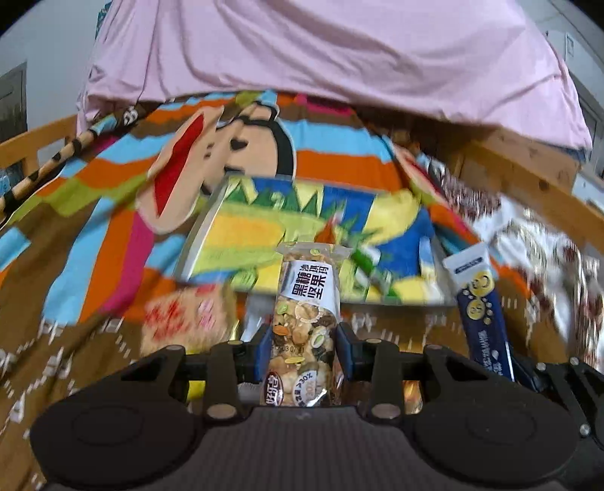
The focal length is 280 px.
Give me the depth of pixel x=537, y=274. 31.3 centimeters
Going by depth from the camera, is the tray at x=204, y=227 the nearer one relative to pixel x=154, y=330? No
How far apart, point to point, are pixel x=382, y=113 and pixel x=154, y=330? 71.2 centimeters
How far from the camera would you say pixel x=501, y=358 is? 15.5 centimeters
